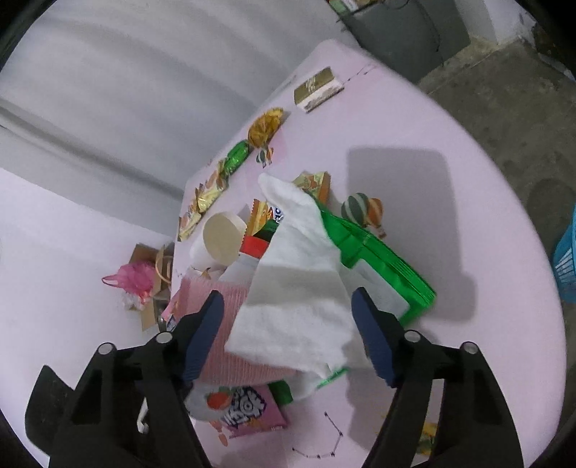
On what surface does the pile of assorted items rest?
On a white tabletop
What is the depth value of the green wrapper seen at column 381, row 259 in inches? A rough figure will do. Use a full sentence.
The distance between the lens and the green wrapper seen at column 381, row 259 is 5 inches.
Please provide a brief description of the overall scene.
The view looks down past dark gripper fingers towards a white table bearing a cluttered heap of objects. A crumpled white, cloth-like item lies across the heap, which also includes green, red-and-white striped and colourful packet-like items. A grey floor is visible beyond the table.
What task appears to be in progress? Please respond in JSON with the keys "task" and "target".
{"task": "reaching for or handling an item in a cluttered pile", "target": "crumpled white cloth-like item"}
